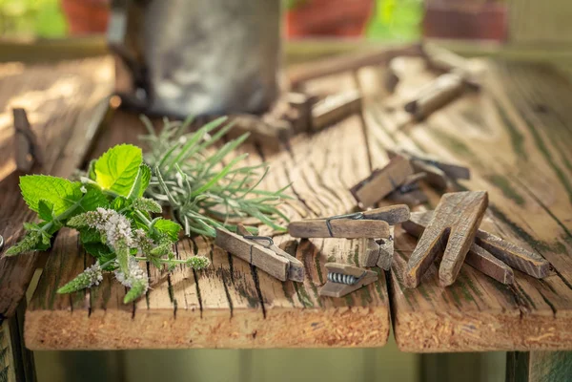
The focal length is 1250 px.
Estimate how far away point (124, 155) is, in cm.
73.1
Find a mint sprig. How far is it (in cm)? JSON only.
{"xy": [103, 221], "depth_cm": 70.0}
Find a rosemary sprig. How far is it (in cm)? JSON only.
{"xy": [207, 178], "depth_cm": 82.8}
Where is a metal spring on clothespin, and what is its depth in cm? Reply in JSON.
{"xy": [343, 278], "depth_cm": 69.1}
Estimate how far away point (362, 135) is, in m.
1.028
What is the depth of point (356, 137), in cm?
101.9
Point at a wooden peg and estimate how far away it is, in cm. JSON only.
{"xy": [499, 249], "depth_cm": 72.7}
